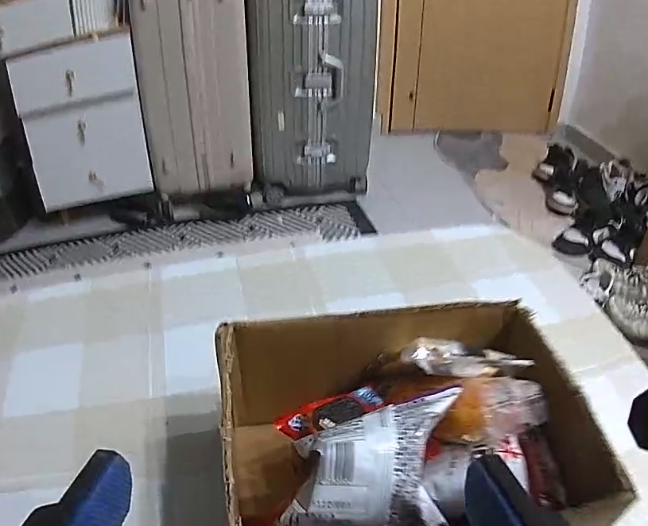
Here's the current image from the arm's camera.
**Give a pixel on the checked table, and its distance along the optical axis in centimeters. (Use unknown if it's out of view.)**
(58, 383), 38.0cm

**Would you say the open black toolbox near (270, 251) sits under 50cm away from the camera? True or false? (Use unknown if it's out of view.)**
unknown

